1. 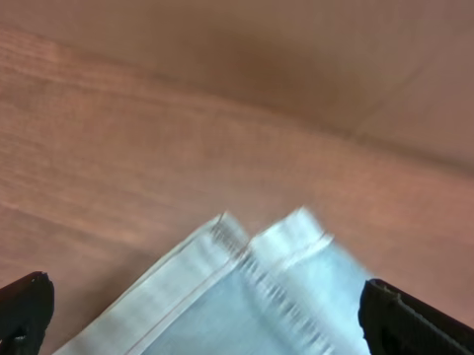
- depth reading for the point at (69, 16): 24.9 centimeters
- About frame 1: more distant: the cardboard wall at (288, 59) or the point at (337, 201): The point at (337, 201)
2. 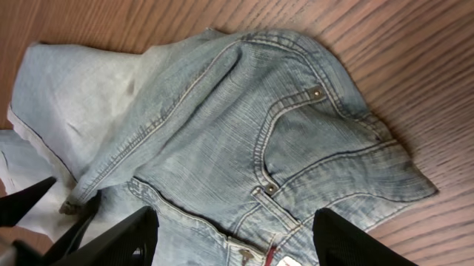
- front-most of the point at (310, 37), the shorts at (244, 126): The point at (310, 37)
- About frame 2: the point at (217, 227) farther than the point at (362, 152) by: 8.2 centimeters
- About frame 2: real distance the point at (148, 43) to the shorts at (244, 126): 12.3 centimeters
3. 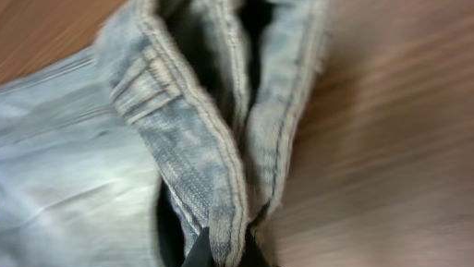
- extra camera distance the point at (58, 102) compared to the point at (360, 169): 7.1 centimeters
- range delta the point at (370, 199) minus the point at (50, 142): -7.8 centimeters
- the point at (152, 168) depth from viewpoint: 26.4 centimeters
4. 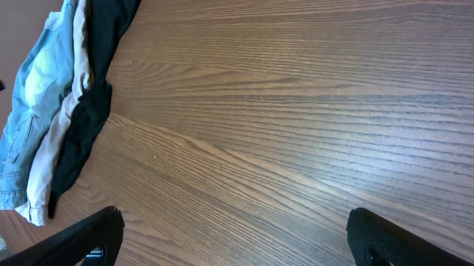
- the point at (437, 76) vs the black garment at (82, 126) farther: The black garment at (82, 126)
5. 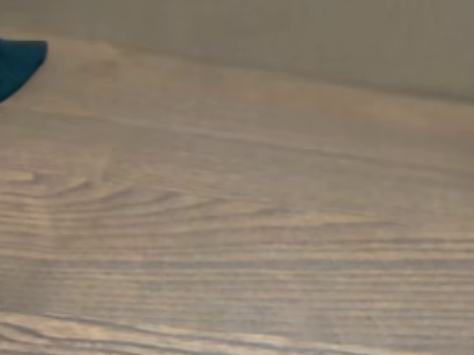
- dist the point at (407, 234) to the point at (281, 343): 15.5 centimeters
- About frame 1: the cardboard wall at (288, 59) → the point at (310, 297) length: 18.2 centimeters
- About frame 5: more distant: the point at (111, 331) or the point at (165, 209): The point at (165, 209)
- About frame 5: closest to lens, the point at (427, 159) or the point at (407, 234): The point at (407, 234)
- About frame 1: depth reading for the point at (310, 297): 25.0 centimeters
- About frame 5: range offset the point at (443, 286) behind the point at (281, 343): 6.8 centimeters
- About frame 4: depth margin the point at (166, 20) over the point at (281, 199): 18.5 centimeters
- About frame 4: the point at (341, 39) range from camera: 30.3 centimeters
